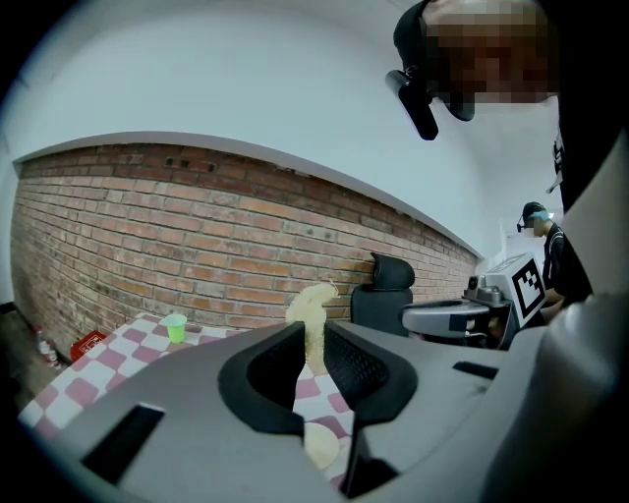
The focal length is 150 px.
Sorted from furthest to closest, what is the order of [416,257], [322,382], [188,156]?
[416,257], [188,156], [322,382]

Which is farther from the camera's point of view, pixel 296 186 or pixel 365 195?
pixel 365 195

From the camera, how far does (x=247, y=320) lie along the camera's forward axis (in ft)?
1.807

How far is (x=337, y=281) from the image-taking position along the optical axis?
2.275ft

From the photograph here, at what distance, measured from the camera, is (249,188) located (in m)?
0.541

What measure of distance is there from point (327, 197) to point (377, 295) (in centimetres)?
49.5

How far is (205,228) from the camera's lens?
491 mm

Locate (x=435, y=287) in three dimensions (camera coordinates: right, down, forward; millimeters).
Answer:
(1053, 320, 1057)

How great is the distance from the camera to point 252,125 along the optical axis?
398mm

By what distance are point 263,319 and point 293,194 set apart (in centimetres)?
54.6

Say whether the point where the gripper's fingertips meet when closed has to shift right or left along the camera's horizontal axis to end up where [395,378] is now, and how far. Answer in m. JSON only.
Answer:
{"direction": "right", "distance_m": 0.021}

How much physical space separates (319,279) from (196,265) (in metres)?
0.513

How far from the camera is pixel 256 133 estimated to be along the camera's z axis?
406 mm

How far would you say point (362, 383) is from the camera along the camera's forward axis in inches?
2.39

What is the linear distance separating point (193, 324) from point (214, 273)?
9.48 inches

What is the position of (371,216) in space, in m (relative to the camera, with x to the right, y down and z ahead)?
(0.312, -0.182, 0.759)

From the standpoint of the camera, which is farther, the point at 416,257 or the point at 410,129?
the point at 416,257

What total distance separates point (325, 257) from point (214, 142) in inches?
25.05

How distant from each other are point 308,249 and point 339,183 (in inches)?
12.58

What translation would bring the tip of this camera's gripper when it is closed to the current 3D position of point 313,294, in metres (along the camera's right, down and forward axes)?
(-0.009, -0.014, 0.020)

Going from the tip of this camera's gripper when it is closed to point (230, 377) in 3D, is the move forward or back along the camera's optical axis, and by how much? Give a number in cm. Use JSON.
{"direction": "back", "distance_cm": 7.1}

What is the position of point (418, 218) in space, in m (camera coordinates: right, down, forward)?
(0.652, -0.199, 0.810)

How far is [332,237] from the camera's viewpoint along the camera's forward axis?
2.224ft

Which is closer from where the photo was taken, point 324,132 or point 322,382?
point 322,382

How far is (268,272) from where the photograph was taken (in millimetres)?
579

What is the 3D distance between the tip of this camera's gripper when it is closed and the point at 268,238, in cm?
51.3

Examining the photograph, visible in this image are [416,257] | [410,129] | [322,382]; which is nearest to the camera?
[322,382]
